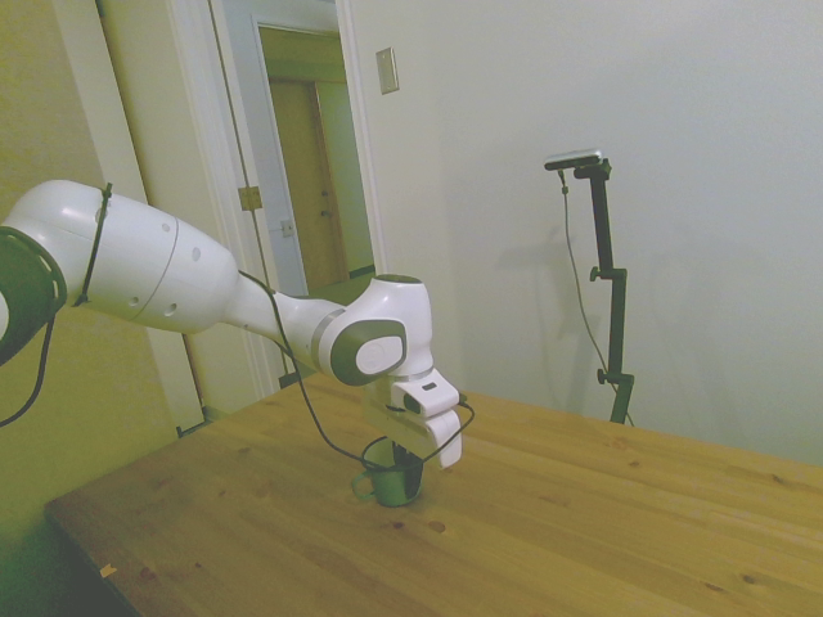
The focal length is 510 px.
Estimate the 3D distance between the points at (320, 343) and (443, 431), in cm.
19.8
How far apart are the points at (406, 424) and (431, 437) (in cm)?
5.4
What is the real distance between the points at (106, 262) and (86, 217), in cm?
3.8
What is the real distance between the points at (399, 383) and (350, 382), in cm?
8.9
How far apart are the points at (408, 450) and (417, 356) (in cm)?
15.8
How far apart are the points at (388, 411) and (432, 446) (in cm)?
10.3
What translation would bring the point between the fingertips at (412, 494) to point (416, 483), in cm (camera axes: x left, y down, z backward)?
-0.6, -2.2, 1.6
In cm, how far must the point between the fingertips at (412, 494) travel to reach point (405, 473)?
4.3
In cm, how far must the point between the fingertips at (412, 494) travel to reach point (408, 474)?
4.5
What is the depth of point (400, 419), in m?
0.736
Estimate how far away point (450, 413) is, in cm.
68.1
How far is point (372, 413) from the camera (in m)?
0.795
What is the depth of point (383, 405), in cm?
76.7
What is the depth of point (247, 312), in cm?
63.0
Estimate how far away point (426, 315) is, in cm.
68.2
